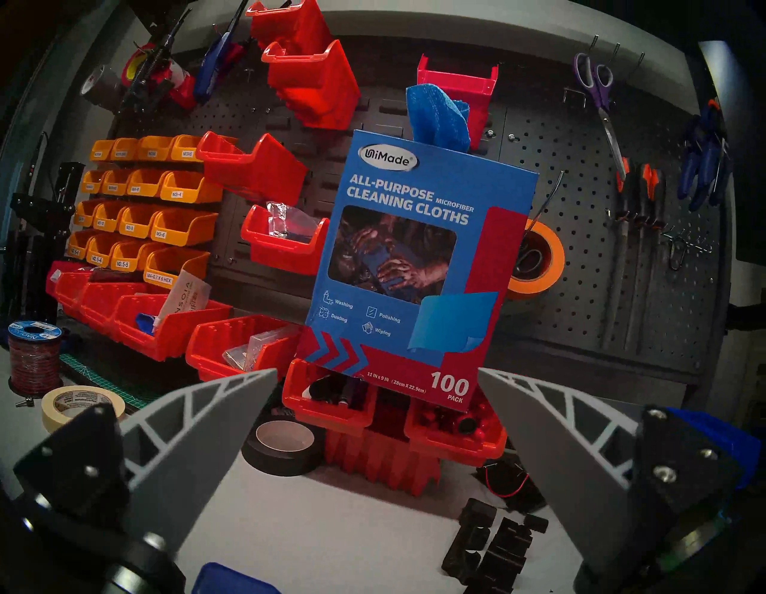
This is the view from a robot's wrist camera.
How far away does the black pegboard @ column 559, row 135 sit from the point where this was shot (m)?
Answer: It's 0.44 m away.
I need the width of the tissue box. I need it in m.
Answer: Something like 0.18 m.
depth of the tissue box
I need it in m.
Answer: Roughly 0.27 m from the viewpoint.
